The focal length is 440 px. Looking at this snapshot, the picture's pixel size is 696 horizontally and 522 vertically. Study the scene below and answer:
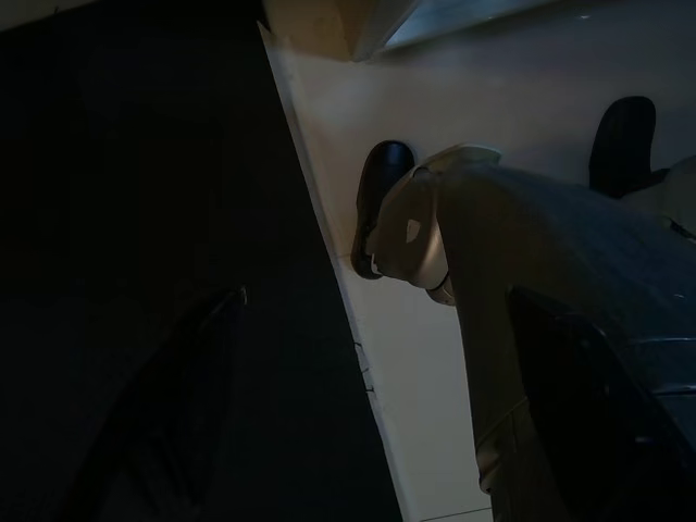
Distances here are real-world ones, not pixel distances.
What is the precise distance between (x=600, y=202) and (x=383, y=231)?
0.711ft

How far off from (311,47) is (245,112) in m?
0.115

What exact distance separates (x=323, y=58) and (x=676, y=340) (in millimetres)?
524

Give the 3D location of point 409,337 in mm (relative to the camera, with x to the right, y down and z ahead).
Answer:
(91, 113, 643)

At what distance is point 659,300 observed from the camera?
4.44 inches

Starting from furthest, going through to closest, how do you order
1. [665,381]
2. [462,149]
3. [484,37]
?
[484,37]
[462,149]
[665,381]

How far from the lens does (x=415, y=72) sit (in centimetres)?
54.2

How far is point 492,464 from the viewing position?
0.395ft

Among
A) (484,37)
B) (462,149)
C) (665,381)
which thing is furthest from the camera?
(484,37)

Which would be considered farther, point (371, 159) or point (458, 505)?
point (458, 505)

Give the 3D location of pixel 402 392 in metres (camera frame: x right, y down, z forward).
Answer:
(0.084, 0.200, 0.664)

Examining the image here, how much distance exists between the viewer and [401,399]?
0.667 m

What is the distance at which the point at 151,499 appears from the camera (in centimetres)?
6.5

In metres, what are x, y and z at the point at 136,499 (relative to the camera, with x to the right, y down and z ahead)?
(-0.030, 0.034, 0.062)

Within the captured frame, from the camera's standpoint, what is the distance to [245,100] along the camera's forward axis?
1.784ft

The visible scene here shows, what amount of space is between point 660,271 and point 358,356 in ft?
1.779

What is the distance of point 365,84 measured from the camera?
54.9 cm

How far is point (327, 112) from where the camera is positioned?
0.561 metres

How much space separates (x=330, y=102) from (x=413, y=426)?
1.628ft

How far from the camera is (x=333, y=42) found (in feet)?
1.748

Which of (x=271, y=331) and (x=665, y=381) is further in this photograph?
(x=271, y=331)

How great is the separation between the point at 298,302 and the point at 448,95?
0.341m
